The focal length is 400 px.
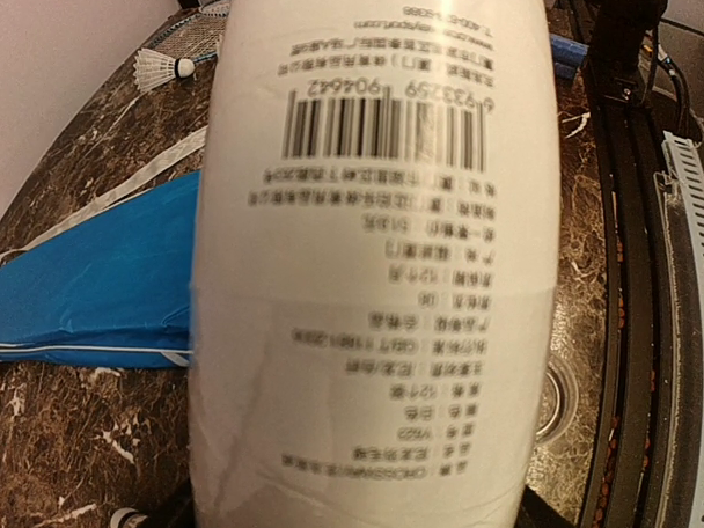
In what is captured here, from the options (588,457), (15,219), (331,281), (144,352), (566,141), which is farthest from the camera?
(15,219)

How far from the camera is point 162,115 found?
433 mm

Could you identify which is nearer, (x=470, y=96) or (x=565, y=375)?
(x=470, y=96)

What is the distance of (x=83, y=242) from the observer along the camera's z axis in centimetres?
30.1

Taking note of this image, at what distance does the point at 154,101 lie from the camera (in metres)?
0.457

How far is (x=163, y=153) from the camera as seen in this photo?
0.388 m

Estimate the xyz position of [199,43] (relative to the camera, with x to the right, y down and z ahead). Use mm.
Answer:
(-233, -343, 520)

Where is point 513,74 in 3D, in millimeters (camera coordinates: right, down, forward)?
(25, -29, 53)

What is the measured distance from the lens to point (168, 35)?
1.872ft

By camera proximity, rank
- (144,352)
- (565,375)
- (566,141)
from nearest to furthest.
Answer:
(565,375) → (144,352) → (566,141)

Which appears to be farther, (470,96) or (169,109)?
(169,109)

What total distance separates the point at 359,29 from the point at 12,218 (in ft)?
1.909

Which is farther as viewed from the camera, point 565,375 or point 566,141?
point 566,141

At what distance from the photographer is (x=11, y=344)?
0.246 metres

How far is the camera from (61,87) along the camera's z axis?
1.583 ft

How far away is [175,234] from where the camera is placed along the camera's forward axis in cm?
29.8

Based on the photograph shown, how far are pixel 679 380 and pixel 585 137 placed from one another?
0.234 meters

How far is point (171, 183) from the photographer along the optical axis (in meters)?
0.326

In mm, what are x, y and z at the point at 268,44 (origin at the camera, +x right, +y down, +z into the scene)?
(-13, -34, 54)

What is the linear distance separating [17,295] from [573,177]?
514 mm

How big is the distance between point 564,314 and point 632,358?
2.42 inches

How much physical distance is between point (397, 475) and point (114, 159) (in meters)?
0.488

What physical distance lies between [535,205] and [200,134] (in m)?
0.410
